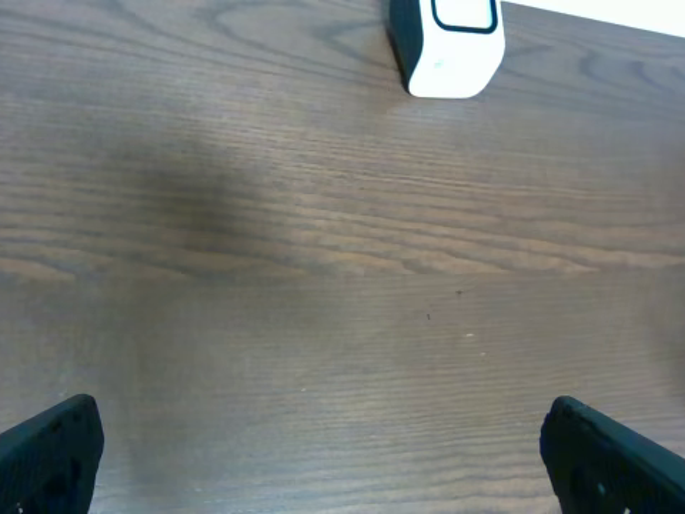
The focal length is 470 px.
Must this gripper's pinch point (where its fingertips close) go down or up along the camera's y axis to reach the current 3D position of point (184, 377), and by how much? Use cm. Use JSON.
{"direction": "down", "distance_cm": 4.4}

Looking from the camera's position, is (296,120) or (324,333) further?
(296,120)

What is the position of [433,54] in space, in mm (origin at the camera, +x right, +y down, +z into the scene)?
(79, -177, 410)

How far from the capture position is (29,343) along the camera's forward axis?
273 millimetres

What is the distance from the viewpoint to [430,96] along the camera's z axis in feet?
1.514

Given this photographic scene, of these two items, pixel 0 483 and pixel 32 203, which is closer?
pixel 0 483

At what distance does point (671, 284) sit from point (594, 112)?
8.29 inches

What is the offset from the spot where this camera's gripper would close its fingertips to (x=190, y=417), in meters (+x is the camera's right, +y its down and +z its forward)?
(-0.091, 0.068, 0.193)

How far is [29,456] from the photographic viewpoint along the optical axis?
70mm

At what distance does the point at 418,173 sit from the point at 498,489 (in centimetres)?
26.2

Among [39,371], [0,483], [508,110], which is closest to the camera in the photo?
[0,483]

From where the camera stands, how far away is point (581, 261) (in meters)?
0.448

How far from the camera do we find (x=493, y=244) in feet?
1.382

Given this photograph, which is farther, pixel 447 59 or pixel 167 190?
pixel 447 59

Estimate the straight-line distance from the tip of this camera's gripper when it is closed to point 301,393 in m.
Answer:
0.231

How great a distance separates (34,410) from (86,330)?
0.173 feet

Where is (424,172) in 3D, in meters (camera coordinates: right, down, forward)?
(0.074, -0.077, 0.428)

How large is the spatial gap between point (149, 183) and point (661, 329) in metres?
0.476

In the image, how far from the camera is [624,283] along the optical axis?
0.457 meters

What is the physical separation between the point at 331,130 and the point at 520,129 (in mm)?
212

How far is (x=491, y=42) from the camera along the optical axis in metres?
0.425

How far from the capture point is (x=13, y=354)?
0.878 ft

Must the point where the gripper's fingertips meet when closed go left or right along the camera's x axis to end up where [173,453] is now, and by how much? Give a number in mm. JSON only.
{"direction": "left", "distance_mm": 98}

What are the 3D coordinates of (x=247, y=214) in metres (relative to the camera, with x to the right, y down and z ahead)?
(-0.073, -0.032, 0.353)

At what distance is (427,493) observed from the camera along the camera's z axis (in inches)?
12.61

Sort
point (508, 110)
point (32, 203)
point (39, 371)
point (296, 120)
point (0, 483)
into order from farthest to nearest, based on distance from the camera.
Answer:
point (508, 110) → point (296, 120) → point (32, 203) → point (39, 371) → point (0, 483)

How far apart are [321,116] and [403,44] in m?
0.119
